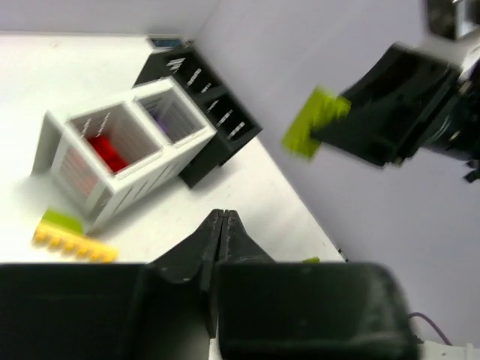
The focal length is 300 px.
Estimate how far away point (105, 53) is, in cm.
55.0
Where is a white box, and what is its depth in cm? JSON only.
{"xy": [157, 150], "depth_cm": 35.9}
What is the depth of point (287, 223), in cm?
63.6
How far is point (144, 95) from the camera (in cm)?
37.9
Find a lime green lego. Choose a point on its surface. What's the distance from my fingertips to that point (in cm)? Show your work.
Where the fingertips would meet: at (223, 216), depth ≈ 14.9 cm
Lime green lego: at (324, 108), depth ≈ 26.0 cm
Ahead = object depth − fingertip depth = 26.0 − 14.9 = 11.1 cm
Right of the fingertips ≈ 8.5 cm
Down from the fingertips ≈ -8.3 cm
Straight-line distance = √(ahead² + right² + down²) = √(11.1² + 8.5² + (-8.3)²) = 16.3 cm
